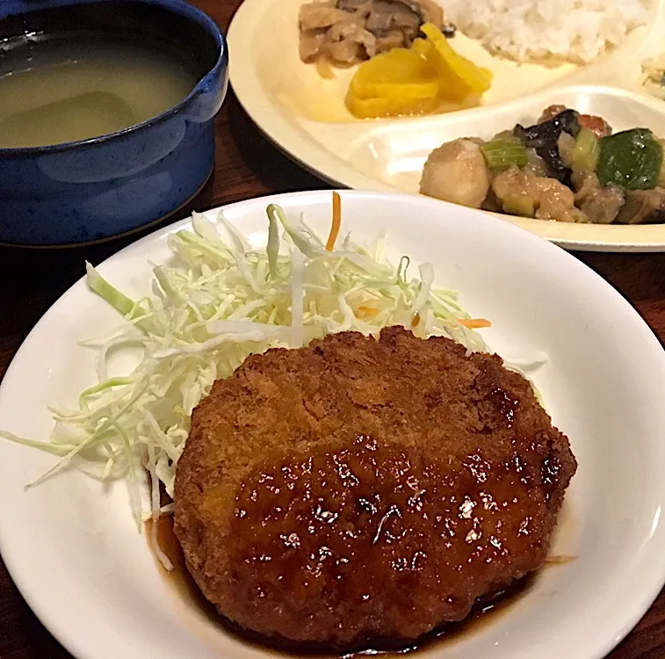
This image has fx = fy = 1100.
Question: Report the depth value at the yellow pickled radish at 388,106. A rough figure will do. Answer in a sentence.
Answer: It's about 488 millimeters away.

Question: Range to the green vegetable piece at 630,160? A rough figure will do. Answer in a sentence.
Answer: Its depth is about 444 millimeters.

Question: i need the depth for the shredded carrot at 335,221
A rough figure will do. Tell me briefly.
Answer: 370 millimeters from the camera.

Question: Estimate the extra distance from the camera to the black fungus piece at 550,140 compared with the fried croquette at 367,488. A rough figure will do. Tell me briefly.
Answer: Estimated 156 millimeters.

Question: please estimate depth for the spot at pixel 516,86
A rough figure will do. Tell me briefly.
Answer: Roughly 515 millimeters from the viewpoint.

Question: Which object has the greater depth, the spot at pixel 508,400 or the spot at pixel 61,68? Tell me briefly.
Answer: Looks like the spot at pixel 61,68.

